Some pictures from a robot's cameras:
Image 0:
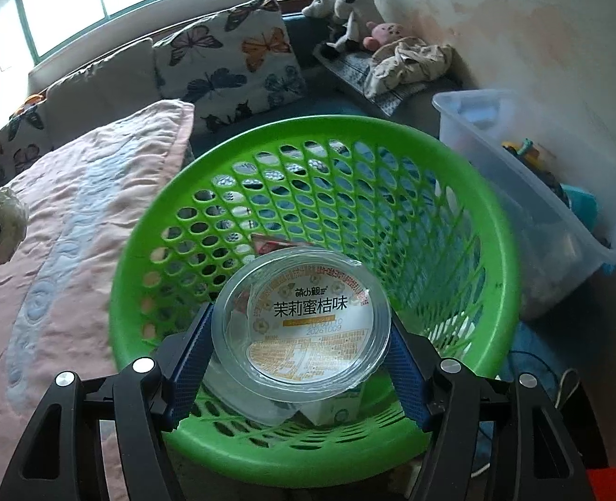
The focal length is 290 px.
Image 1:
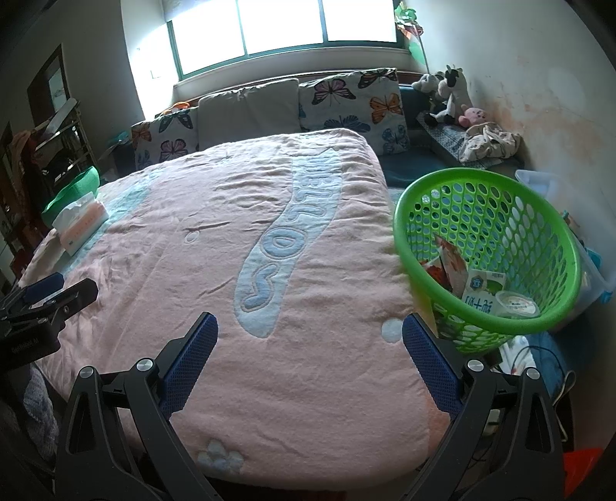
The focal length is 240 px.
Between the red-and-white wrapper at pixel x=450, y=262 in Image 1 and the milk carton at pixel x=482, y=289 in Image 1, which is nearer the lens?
The milk carton.
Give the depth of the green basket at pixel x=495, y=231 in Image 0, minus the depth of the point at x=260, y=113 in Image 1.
-0.928 meters.
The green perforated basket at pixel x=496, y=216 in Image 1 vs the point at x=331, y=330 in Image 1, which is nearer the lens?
The point at x=331, y=330 in Image 1.
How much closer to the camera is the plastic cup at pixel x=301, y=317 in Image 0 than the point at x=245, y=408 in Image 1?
0.033 meters.
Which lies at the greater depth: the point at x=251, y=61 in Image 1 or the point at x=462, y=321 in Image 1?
The point at x=251, y=61 in Image 1.
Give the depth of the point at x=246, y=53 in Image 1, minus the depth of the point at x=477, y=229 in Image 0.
1.352 meters.
